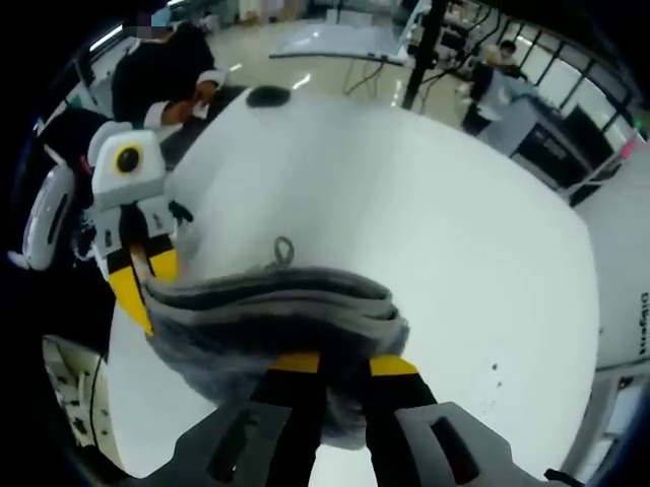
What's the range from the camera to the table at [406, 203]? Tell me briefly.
I'd estimate 29.1 centimetres.
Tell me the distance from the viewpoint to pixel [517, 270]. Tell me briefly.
Depth: 27.3 centimetres.
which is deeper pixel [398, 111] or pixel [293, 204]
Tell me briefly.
It's pixel [398, 111].
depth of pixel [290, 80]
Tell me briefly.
Somewhere near 166.8 centimetres.
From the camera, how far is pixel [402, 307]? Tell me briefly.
That's 24.0 centimetres.
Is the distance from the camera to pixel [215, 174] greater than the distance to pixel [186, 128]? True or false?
False
